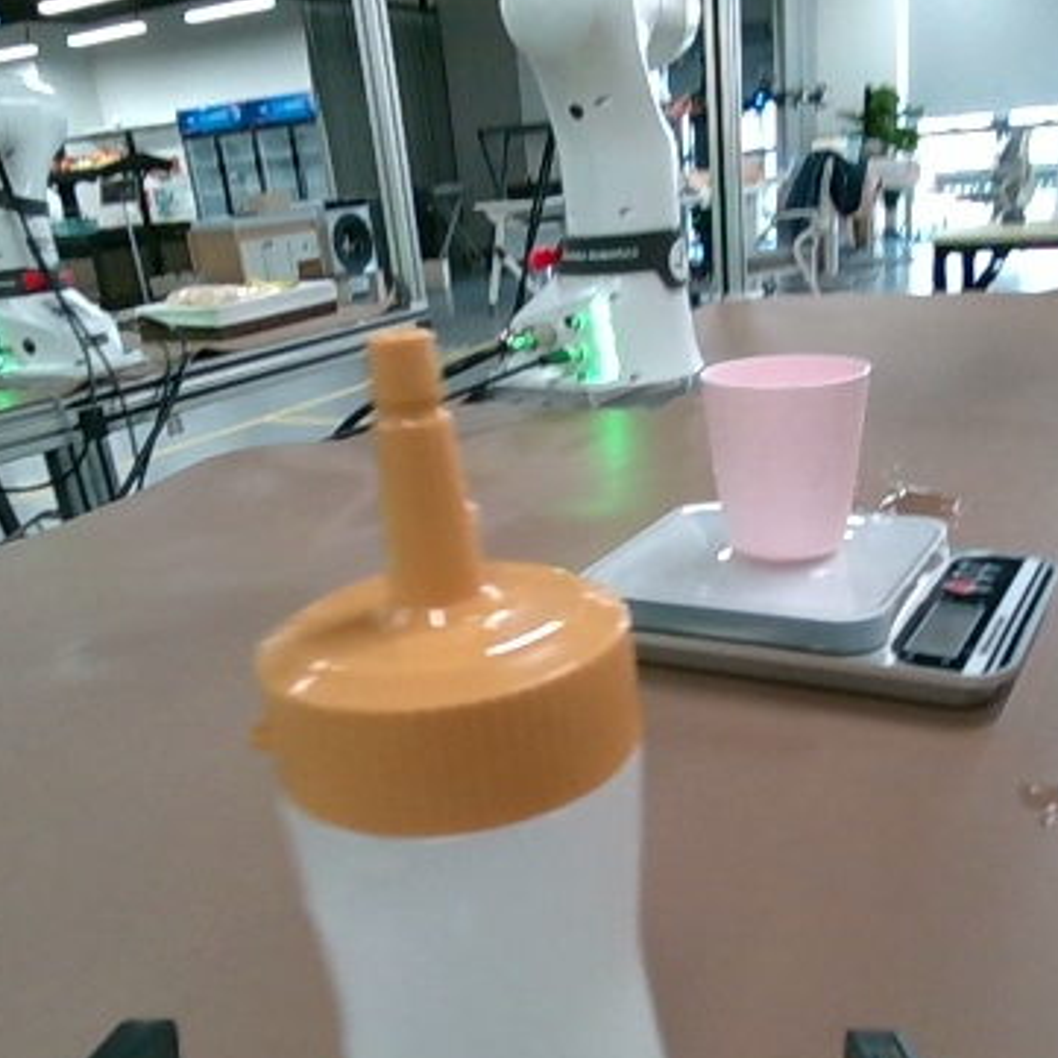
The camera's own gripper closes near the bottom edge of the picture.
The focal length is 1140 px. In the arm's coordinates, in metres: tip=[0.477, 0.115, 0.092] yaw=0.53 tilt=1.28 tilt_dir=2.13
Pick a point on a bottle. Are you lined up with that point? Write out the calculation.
Bottle: at (449, 728)
Spot straight below the gripper: (521, 1050)
Gap right in the image: about 0.000 m
Gap up in the image: about -0.008 m (as if seen from straight overhead; perspective puts the point's pixel above the landing spot)
Image right, in the arm's axes = (cos(yaw), sin(yaw)) = (cos(0.53), sin(0.53)) = (0.863, 0.506)
Image up, in the arm's axes = (-sin(yaw), cos(yaw)) = (-0.506, 0.863)
Move = gap right * image right + gap up * image up = 0.000 * (0.863, 0.506) + (-0.008) * (-0.506, 0.863) = (0.004, -0.007) m
New position = tip + move = (0.477, 0.115) + (0.004, -0.007) = (0.481, 0.108) m
Distance to move = sqrt(0.004^2 + (-0.007)^2) = 0.008 m
Lined up (within 0.02 m)? 0.008 < 0.02, so yes
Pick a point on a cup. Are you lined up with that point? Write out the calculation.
Cup: at (781, 411)
Spot straight below the gripper: (521, 1050)
Gap right in the image: about 0.095 m
Gap up in the image: about 0.349 m
Image right, in the arm's axes = (cos(yaw), sin(yaw)) = (cos(0.53), sin(0.53)) = (0.863, 0.506)
Image up, in the arm's axes = (-sin(yaw), cos(yaw)) = (-0.506, 0.863)
Move = gap right * image right + gap up * image up = 0.095 * (0.863, 0.506) + 0.349 * (-0.506, 0.863) = (-0.095, 0.349) m
New position = tip + move = (0.477, 0.115) + (-0.095, 0.349) = (0.382, 0.464) m
Distance to move = sqrt((-0.095)^2 + 0.349^2) = 0.362 m
Lined up (within 0.02 m)? 0.362 >= 0.02, so no
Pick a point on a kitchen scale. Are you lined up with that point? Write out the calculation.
Kitchen scale: at (904, 616)
Spot straight below the gripper: (521, 1050)
Gap right in the image: about 0.140 m
Gap up in the image: about 0.324 m
Image right, in the arm's axes = (cos(yaw), sin(yaw)) = (cos(0.53), sin(0.53)) = (0.863, 0.506)
Image up, in the arm's axes = (-sin(yaw), cos(yaw)) = (-0.506, 0.863)
Move = gap right * image right + gap up * image up = 0.140 * (0.863, 0.506) + 0.324 * (-0.506, 0.863) = (-0.043, 0.350) m
New position = tip + move = (0.477, 0.115) + (-0.043, 0.350) = (0.434, 0.465) m
Distance to move = sqrt((-0.043)^2 + 0.350^2) = 0.353 m
Lined up (within 0.02 m)? 0.353 >= 0.02, so no
